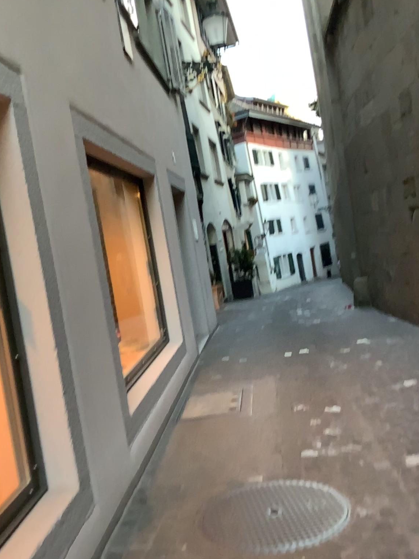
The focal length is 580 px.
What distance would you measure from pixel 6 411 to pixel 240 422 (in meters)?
1.98

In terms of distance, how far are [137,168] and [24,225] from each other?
94.3 inches

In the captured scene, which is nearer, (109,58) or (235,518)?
(235,518)

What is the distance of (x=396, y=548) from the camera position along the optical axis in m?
2.34

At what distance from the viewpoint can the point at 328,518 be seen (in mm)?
2644

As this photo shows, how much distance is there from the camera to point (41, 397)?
8.33ft

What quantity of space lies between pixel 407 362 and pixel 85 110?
3.29m

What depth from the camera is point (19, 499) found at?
2.29 m

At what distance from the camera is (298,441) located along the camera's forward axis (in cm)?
362

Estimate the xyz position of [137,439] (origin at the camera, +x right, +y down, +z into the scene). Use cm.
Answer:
(-44, 96, 354)

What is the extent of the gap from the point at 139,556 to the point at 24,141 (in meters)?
1.86

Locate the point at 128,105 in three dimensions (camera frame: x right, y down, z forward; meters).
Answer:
(-0.69, -1.49, 4.89)

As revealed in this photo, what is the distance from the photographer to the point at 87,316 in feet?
9.39

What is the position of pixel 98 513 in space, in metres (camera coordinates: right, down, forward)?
(-0.49, 1.04, 2.63)

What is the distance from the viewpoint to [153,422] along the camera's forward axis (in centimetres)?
403

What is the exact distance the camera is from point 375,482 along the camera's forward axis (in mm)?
2908

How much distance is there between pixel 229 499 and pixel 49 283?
1411 mm

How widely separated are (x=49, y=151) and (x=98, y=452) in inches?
57.4

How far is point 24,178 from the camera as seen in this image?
2487mm
